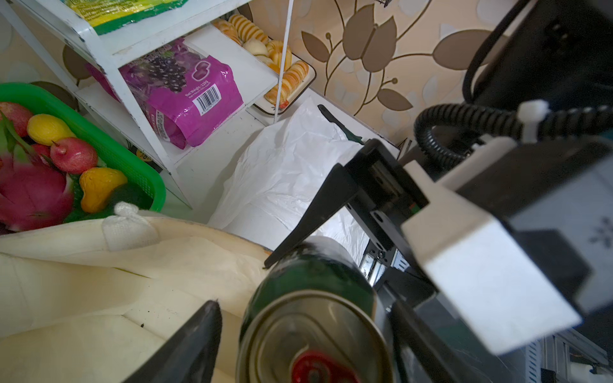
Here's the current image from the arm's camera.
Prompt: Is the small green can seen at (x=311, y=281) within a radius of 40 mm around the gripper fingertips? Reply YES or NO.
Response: YES

